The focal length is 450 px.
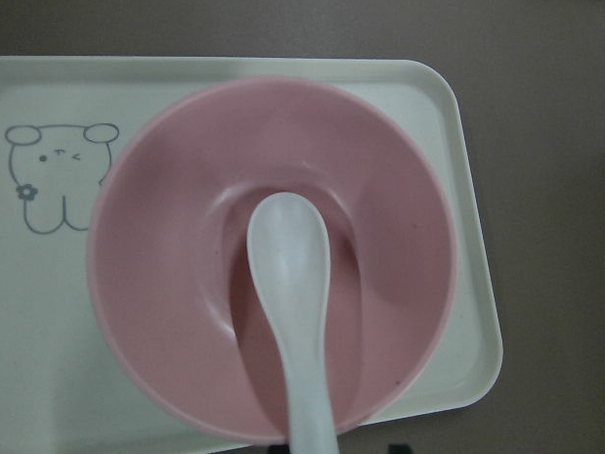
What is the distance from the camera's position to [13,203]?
0.770ft

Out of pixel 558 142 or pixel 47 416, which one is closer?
pixel 47 416

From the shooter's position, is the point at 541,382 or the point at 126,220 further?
the point at 541,382

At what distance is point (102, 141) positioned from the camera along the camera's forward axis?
0.823 feet

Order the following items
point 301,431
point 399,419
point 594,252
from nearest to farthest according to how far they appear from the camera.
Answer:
1. point 301,431
2. point 399,419
3. point 594,252

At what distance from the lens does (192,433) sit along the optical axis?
9.16 inches

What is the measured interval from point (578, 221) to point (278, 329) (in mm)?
245

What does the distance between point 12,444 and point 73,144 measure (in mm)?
153

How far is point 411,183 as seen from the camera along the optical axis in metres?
0.21

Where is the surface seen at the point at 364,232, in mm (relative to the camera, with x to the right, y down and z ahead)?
(31, 3, 228)

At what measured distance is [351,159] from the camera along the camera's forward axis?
0.22m

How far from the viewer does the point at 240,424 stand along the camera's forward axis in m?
0.16

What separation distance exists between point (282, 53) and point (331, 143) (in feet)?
0.36

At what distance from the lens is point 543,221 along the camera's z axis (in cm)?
30.9

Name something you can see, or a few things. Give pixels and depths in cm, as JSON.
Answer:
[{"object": "spoon", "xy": [288, 273], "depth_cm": 20.3}, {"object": "bowl", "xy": [171, 283], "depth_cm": 19.9}]

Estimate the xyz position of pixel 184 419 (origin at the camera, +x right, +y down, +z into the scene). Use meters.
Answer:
(-0.041, 0.066, 0.156)

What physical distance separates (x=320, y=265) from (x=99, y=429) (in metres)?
0.14

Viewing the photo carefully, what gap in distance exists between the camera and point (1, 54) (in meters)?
0.25
